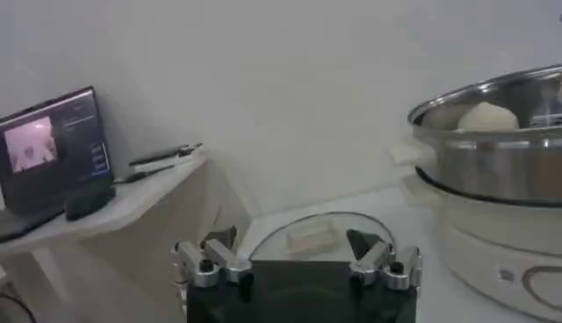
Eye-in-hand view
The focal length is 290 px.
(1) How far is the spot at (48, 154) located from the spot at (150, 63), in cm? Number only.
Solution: 36.0
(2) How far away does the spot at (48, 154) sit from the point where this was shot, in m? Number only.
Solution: 0.741
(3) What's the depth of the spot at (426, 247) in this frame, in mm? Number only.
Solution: 469
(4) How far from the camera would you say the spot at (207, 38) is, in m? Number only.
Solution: 0.664
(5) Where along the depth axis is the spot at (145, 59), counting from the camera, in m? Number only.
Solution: 0.703
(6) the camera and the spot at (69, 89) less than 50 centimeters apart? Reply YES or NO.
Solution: NO
